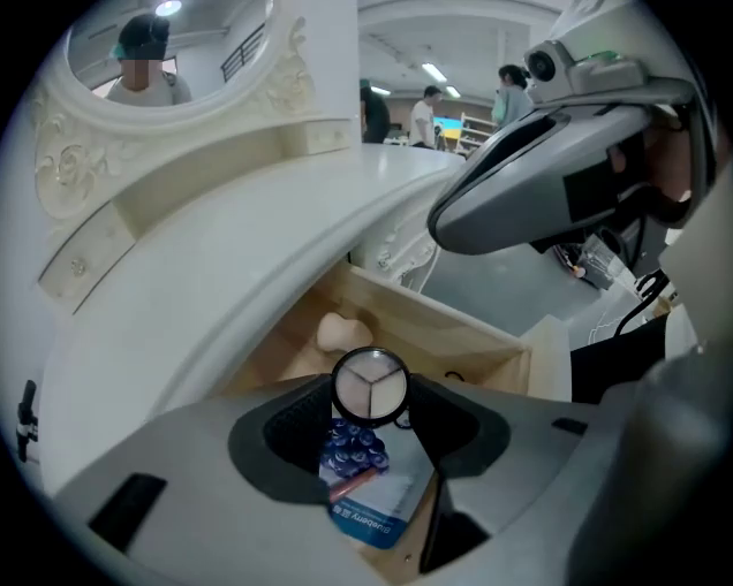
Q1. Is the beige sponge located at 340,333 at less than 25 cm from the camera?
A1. Yes

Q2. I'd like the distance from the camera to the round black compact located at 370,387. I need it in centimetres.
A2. 9.4 cm

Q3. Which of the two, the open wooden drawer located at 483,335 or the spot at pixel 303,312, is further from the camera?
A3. The spot at pixel 303,312

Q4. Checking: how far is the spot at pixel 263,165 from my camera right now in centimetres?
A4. 31.6 cm

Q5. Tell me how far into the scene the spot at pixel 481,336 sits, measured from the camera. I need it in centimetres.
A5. 12.8 cm

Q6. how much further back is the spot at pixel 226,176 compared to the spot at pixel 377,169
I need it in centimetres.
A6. 4.5 cm

